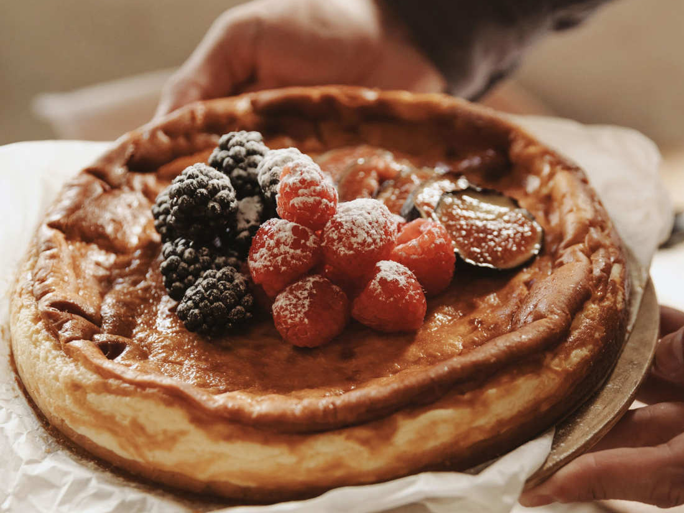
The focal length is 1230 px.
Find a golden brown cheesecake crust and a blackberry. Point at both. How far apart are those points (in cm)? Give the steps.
Golden brown cheesecake crust: pixel (362, 364), depth ≈ 38.6 cm
Blackberry: pixel (199, 206), depth ≈ 39.8 cm
Offset across the image ≈ 7.4 cm
Depth offset = 39.8 - 38.6 = 1.2 cm
Straight-line distance = √(offset across the image² + depth offset²) = √(7.4² + 1.2²) = 7.5 cm
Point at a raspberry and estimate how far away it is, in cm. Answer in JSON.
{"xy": [359, 237], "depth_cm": 38.1}
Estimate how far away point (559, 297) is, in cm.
39.7
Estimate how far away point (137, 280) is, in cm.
42.1
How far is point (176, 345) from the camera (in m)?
0.394
